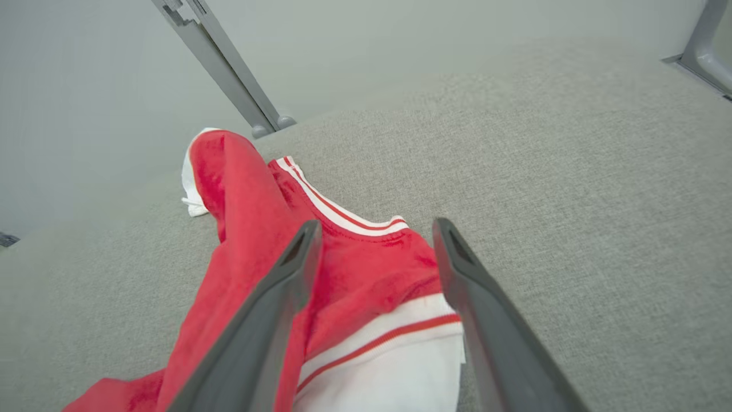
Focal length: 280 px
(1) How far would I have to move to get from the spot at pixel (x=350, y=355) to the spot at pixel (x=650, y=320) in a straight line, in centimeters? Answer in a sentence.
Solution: In the real scene, the spot at pixel (x=350, y=355) and the spot at pixel (x=650, y=320) are separated by 15.1 centimetres, point to point.
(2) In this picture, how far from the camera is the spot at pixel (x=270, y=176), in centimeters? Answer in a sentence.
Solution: From the lens, the spot at pixel (x=270, y=176) is about 21.0 centimetres away.
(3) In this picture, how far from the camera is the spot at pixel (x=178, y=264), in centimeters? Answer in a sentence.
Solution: The distance from the camera to the spot at pixel (x=178, y=264) is 25.3 centimetres.
